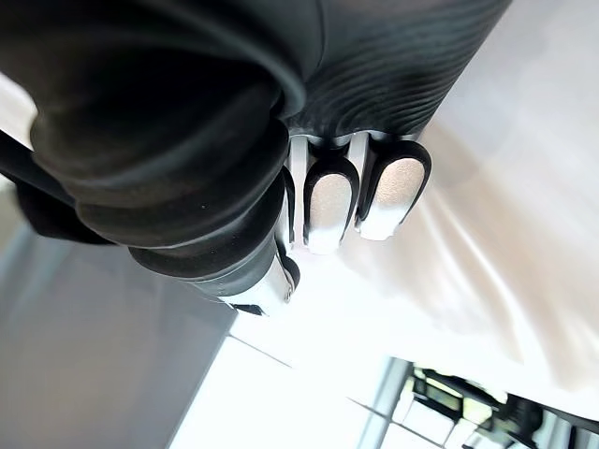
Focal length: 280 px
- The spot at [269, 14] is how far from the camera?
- 51 millimeters
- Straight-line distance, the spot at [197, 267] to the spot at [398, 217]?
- 69 millimeters
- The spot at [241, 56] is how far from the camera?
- 52 millimeters
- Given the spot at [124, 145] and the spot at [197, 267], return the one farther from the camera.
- the spot at [197, 267]
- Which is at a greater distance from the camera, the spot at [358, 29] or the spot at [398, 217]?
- the spot at [398, 217]
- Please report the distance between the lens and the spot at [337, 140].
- 81 millimeters
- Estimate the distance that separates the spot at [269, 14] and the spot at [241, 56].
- 9 millimeters
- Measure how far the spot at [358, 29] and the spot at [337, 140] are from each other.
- 28 millimeters
